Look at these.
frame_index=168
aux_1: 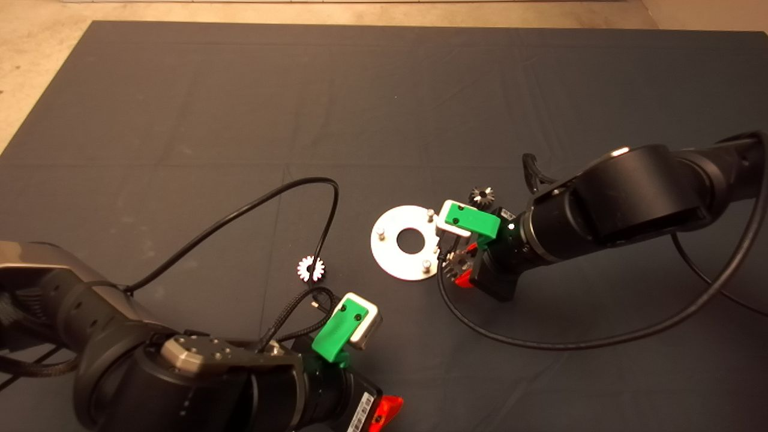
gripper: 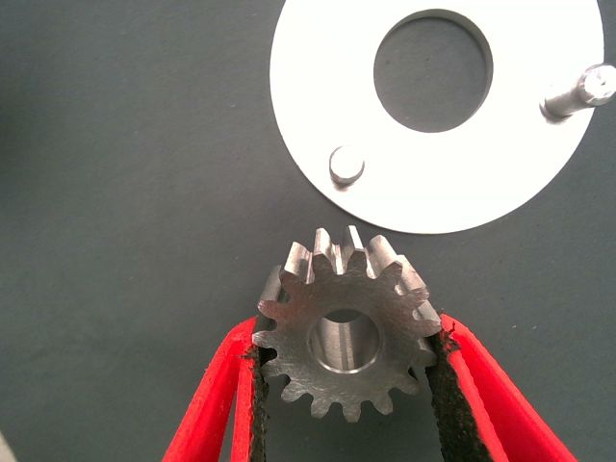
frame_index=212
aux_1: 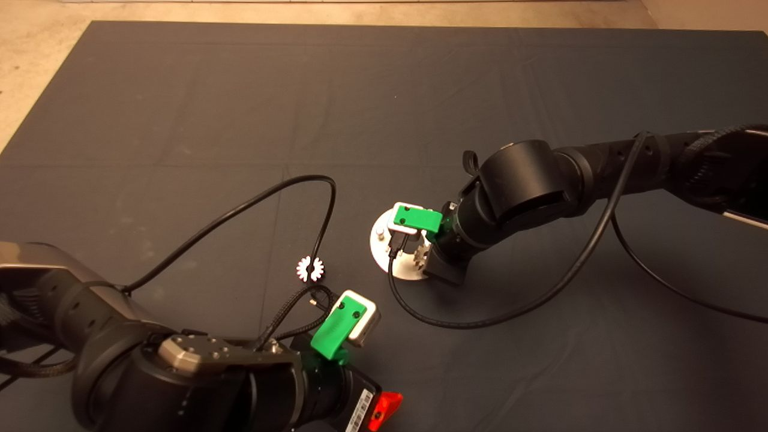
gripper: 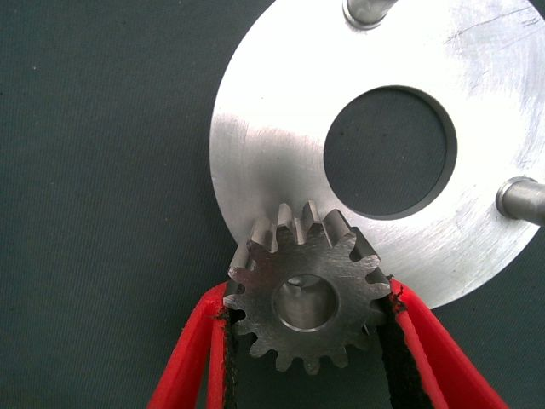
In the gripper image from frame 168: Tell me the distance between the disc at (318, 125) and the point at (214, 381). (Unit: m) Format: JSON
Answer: {"result_m": 0.122}
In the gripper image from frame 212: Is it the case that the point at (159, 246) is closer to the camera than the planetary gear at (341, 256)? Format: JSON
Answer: {"result": false}
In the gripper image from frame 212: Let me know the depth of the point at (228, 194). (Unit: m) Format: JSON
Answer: {"result_m": 0.130}
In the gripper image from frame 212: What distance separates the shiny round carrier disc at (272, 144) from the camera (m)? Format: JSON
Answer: {"result_m": 0.125}
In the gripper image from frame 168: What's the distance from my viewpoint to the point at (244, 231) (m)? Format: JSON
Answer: {"result_m": 0.176}
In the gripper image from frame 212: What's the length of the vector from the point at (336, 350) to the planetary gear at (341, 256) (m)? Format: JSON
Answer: {"result_m": 0.026}
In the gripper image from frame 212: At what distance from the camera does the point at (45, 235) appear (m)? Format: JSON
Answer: {"result_m": 0.140}
